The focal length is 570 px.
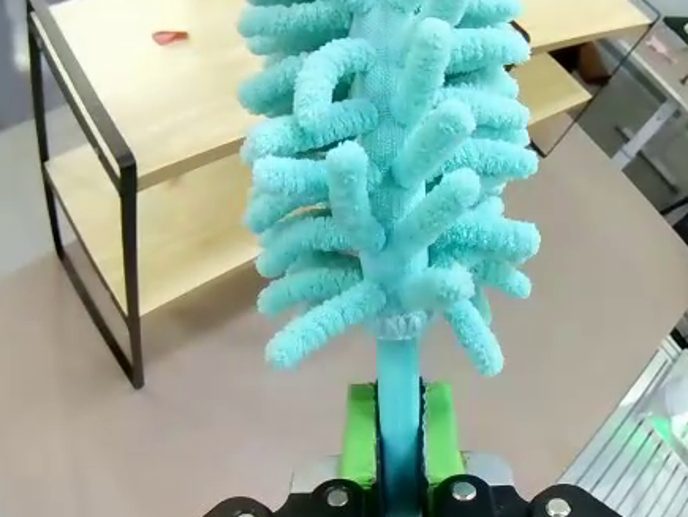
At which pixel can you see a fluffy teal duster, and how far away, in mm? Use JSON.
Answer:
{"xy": [388, 133], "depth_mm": 105}

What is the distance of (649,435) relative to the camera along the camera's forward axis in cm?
92.0

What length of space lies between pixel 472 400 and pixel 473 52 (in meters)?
0.649

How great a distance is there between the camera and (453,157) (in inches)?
4.31

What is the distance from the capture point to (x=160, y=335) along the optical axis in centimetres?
63.1

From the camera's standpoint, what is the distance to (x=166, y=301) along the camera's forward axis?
483 mm

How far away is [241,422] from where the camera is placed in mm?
604

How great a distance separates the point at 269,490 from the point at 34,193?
4.954ft

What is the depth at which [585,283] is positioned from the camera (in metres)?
0.875

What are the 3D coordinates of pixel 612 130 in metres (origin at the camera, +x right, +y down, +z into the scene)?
(1.492, -0.736, 2.924)

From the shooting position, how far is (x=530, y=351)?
769 millimetres

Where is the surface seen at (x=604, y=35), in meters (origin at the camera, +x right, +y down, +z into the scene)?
(0.331, -0.294, 0.653)

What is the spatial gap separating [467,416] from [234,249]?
363 millimetres

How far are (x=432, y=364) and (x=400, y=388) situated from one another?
0.608 metres

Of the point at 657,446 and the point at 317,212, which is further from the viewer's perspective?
the point at 657,446

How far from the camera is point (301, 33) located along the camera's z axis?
110mm

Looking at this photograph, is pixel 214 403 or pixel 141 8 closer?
pixel 141 8

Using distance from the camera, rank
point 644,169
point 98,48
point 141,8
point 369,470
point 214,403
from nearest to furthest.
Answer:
point 369,470 < point 98,48 < point 141,8 < point 214,403 < point 644,169
